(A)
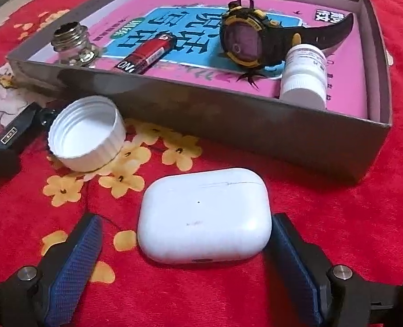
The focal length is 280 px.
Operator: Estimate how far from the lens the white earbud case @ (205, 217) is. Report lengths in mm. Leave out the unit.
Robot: 110
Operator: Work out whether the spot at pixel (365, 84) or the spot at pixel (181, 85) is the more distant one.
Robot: spot at pixel (365, 84)
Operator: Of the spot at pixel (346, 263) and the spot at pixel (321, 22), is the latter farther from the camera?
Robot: yes
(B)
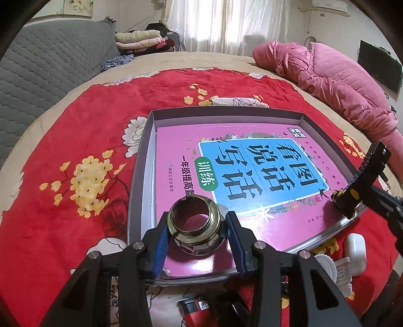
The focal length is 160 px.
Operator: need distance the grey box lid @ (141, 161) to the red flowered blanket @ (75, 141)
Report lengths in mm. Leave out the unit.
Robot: 170
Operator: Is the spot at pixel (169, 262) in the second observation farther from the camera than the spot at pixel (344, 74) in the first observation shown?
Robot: no
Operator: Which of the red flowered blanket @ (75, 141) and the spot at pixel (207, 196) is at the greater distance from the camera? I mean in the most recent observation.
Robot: red flowered blanket @ (75, 141)
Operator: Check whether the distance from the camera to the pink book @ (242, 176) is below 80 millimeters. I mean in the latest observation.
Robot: no
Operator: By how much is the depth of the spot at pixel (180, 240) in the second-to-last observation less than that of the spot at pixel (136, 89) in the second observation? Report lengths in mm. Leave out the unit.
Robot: 250
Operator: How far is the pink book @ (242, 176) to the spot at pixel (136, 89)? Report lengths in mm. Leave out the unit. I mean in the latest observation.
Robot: 379
